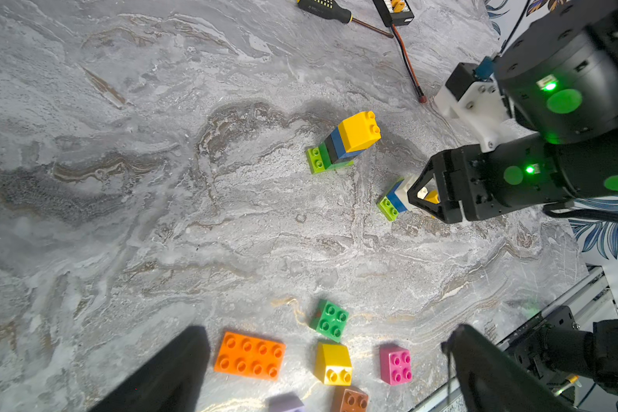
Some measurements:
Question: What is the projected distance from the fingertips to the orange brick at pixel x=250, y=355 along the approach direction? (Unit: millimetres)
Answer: Approx. 100 millimetres.

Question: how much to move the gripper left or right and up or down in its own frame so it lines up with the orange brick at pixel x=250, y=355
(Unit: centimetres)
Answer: Move the gripper 7.9 centimetres left and 16.2 centimetres down.

